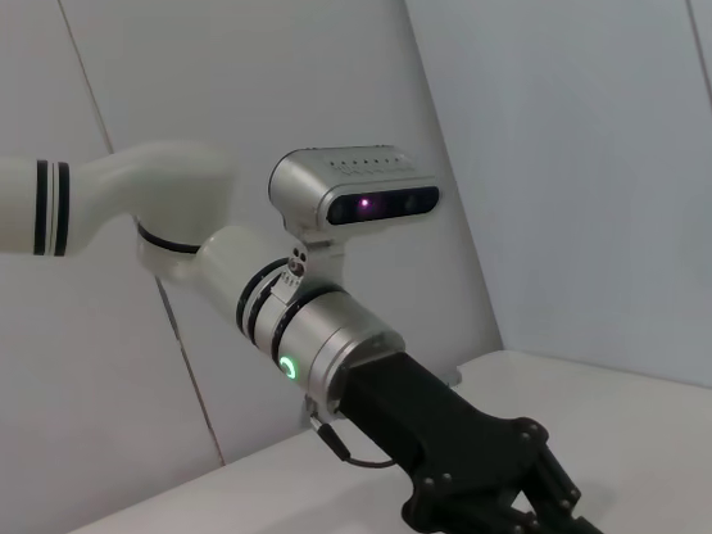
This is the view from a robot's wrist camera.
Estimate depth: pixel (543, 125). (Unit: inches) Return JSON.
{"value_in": 31.1}
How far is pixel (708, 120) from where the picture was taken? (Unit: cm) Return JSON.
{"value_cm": 60.2}
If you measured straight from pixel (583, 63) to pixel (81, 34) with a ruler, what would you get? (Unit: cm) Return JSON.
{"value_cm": 51.0}
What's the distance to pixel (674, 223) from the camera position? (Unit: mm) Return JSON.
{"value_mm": 668}
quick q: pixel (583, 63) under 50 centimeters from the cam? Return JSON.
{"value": false}
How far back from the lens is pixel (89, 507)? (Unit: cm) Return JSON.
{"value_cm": 83.0}
